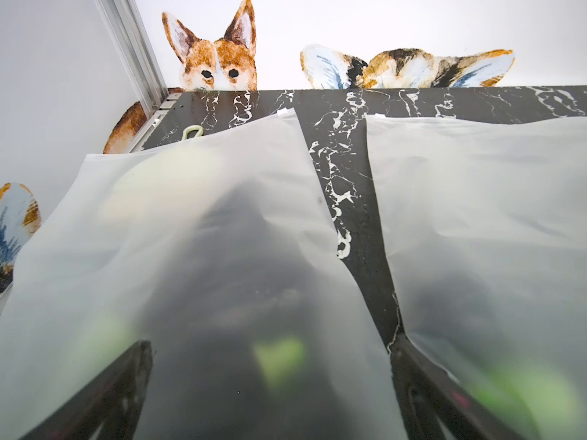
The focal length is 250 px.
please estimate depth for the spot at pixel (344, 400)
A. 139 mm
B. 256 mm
A
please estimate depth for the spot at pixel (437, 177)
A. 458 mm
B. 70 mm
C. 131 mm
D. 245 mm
D
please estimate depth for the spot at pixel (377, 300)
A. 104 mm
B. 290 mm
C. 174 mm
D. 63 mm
C
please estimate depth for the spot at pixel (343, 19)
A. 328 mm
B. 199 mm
A
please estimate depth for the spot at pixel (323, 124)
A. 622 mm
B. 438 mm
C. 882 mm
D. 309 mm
D
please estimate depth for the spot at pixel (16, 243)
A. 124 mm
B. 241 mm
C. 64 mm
B
